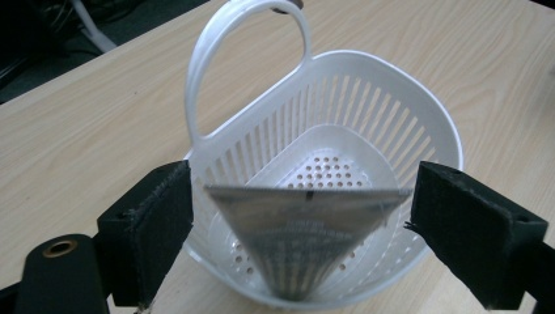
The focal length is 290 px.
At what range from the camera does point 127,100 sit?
303mm

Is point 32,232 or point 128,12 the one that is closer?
point 32,232

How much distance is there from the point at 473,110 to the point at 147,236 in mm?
336

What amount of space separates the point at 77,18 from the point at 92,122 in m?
1.611

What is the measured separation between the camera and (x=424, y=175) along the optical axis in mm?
90

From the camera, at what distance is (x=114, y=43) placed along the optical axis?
4.624 ft

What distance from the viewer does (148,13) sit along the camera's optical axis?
5.169ft

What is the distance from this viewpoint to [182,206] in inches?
3.54

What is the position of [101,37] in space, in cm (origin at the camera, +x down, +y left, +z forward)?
(-60.3, 88.6, 141.6)

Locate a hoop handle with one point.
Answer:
(200,54)

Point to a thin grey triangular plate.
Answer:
(308,241)

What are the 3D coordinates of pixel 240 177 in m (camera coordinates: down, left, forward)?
(0.014, 0.026, 0.200)

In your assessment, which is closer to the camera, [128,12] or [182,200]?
[182,200]

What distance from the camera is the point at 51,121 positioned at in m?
0.288

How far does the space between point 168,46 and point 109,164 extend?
0.172 meters

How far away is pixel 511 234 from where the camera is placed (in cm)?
6.3

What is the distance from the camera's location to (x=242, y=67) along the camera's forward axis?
33.2 centimetres

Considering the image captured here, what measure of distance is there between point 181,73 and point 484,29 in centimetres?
39.3

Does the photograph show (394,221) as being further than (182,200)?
Yes
